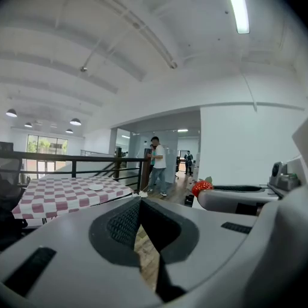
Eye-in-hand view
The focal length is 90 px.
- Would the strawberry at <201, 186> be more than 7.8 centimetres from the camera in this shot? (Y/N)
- Y
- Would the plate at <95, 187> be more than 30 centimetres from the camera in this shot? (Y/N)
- Y
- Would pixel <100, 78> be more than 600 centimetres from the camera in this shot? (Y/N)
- N
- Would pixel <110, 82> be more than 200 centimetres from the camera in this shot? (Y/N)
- Y
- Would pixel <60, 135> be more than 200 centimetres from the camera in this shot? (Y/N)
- Y
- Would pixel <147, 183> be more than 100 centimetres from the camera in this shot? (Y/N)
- Y
